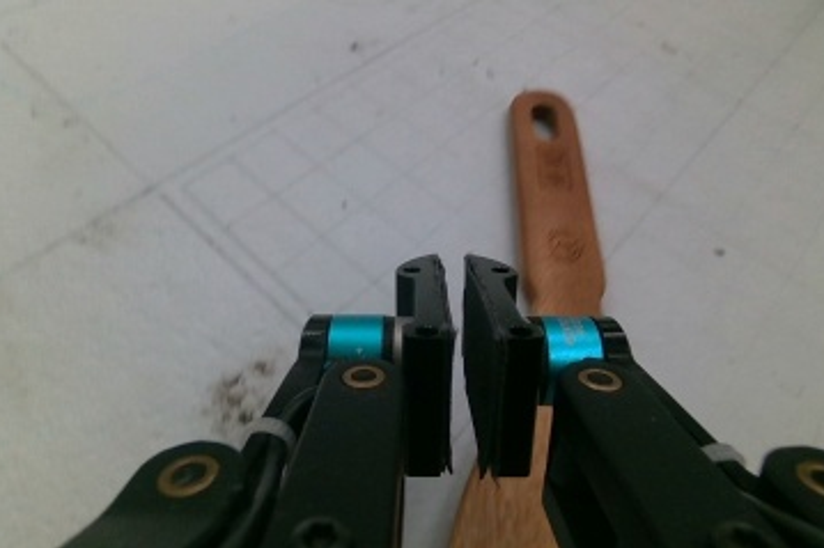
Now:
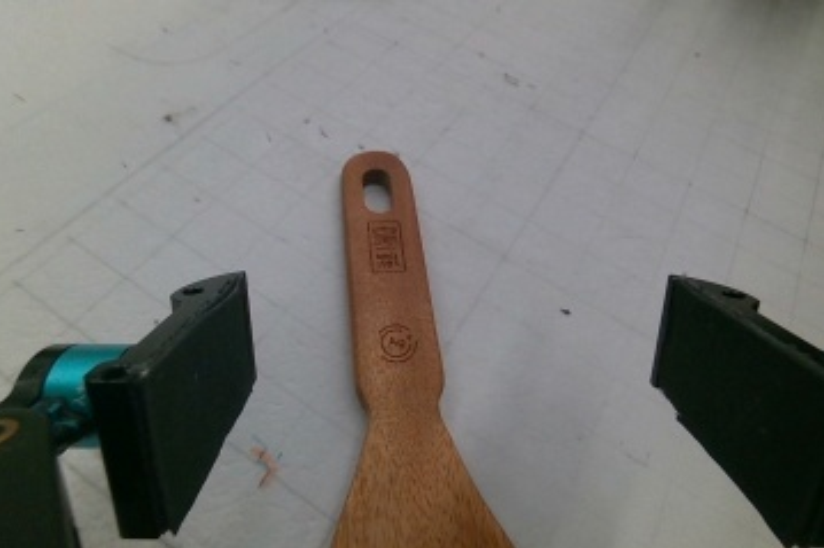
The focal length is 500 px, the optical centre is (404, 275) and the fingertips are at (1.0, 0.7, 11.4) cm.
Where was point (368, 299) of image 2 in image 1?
[537, 207]
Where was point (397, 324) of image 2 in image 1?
[564, 231]
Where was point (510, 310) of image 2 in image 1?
[665, 243]
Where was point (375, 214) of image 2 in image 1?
[542, 141]
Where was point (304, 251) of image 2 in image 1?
[473, 166]
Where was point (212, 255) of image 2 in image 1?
[392, 158]
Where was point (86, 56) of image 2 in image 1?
out of view
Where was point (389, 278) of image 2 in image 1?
[556, 194]
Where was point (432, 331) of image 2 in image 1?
[596, 242]
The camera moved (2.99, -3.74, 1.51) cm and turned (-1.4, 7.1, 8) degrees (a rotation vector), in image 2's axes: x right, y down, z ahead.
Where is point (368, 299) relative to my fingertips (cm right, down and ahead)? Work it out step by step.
Same point in image 1: (537, 207)
Lens distortion: small
Without the rotation = (537, 207) rotated by (1.4, -7.1, -8) degrees = (462, 183)
Shift in y = 183 - 299 = -116 px
Pixels from centre = 183 - 275 = -92 px
Depth = (focal length · move down - pixels from centre · move ahead) / shift = (500 · (-3.74) - (-92) · 1.51) / (-116) = (-1870 - (-138.92)) / (-116) = -1731.08 / (-116) = 14.9 cm
Right of the camera = (x - centre x) · depth / focal length = (368 - 404) · 14.9 / 500 = -1.1 cm
Down from the camera = (y - centre y) · depth / focal length = (299 - 275) · 14.9 / 500 = 0.7 cm
Offset = (right, down, depth) - fingertips = (-1.1, 0.7, 14.9) - (1.0, 0.7, 11.4) = (-2.1, 0.0, 3.5) cm
Is that point where the fingertips would close? no
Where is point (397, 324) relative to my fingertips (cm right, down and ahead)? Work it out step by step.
Same point in image 1: (564, 231)
Lens distortion: small
Without the rotation = (564, 231) rotated by (1.4, -7.1, -8) degrees = (490, 203)
Shift in y = 203 - 324 = -121 px
Pixels from centre = 203 - 275 = -72 px
Depth = (focal length · move down - pixels from centre · move ahead) / shift = (500 · (-3.74) - (-72) · 1.51) / (-121) = (-1870 - (-108.72)) / (-121) = -1761.28 / (-121) = 14.6 cm
Right of the camera = (x - centre x) · depth / focal length = (397 - 404) · 14.6 / 500 = -0.2 cm
Down from the camera = (y - centre y) · depth / focal length = (324 - 275) · 14.6 / 500 = 1.4 cm
Offset = (right, down, depth) - fingertips = (-0.2, 1.4, 14.6) - (1.0, 0.7, 11.4) = (-1.2, 0.7, 3.2) cm
Is that point where the fingertips would close? no
